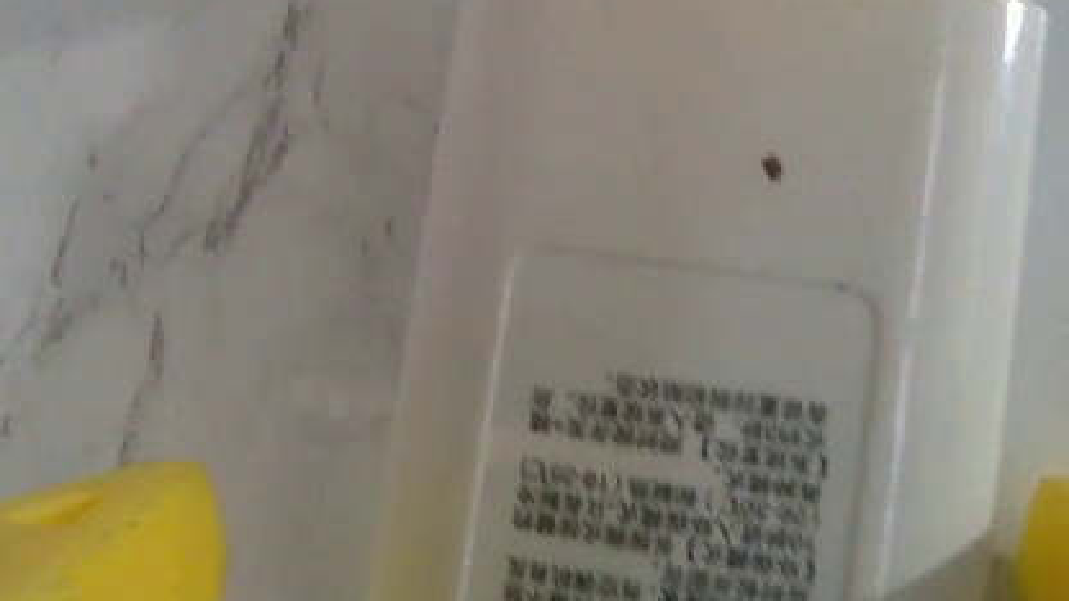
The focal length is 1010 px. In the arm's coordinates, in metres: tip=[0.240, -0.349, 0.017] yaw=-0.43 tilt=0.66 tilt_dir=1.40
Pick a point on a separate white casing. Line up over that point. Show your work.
Separate white casing: at (710, 345)
Going straight down, the gripper lands at: (623, 524)
Error right in the picture ~ 0.010 m
Error up in the picture ~ 0.017 m
Picture right, in the arm's axes = (cos(yaw), sin(yaw)) = (cos(-0.43), sin(-0.43)) = (0.909, -0.417)
Picture up, in the arm's axes = (-sin(yaw), cos(yaw)) = (0.417, 0.909)
Move = error right * picture right + error up * picture up = 0.010 * (0.909, -0.417) + 0.017 * (0.417, 0.909) = (0.016, 0.011) m
Target = tip + move = (0.240, -0.349) + (0.016, 0.011) = (0.256, -0.338) m
Length of the move = sqrt(0.016**2 + 0.011**2) = 0.019 m
Already lined up (within 0.02 m)? 0.019 < 0.02, so yes
